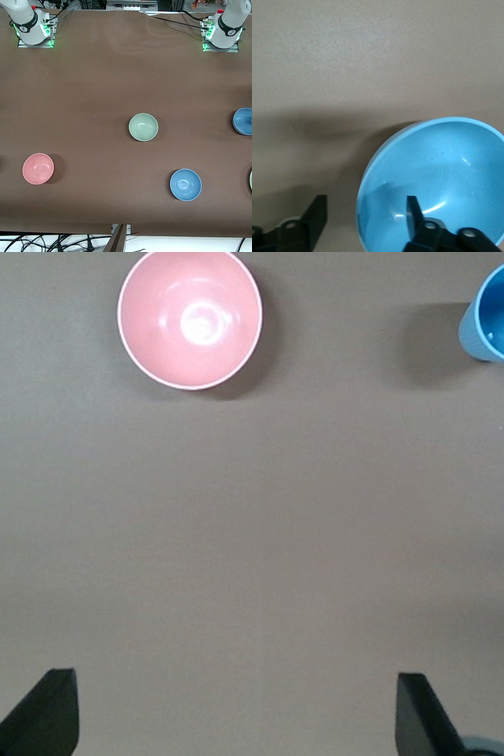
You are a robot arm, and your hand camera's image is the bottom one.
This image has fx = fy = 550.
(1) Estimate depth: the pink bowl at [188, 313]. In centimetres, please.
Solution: The pink bowl at [188, 313] sits about 53.8 cm away.
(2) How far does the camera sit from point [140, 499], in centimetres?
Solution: 58.5 cm.
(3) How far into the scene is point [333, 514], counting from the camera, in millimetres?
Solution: It's 562 mm away.
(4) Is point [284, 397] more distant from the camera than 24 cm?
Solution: yes
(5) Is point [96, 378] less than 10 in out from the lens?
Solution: no
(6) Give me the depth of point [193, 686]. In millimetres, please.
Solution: That's 611 mm.
